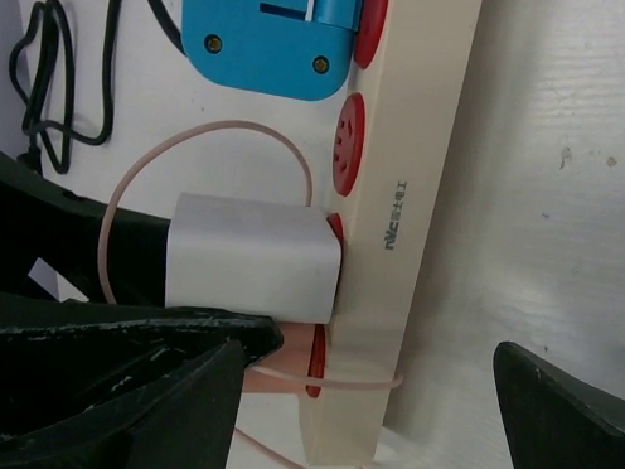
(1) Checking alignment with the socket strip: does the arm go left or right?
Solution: Right
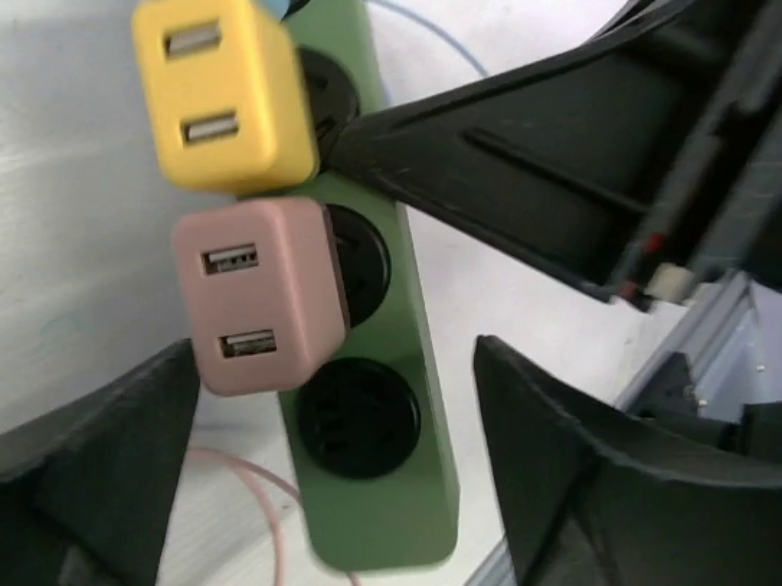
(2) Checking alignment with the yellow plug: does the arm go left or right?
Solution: Left
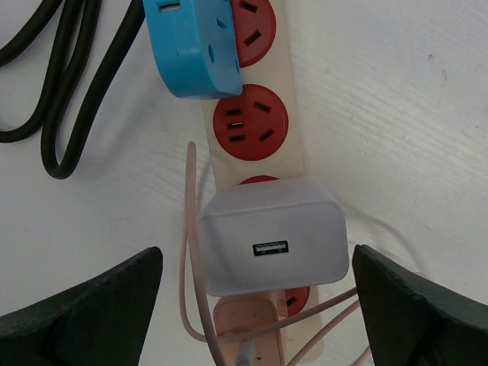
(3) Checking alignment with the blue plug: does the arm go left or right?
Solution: Left
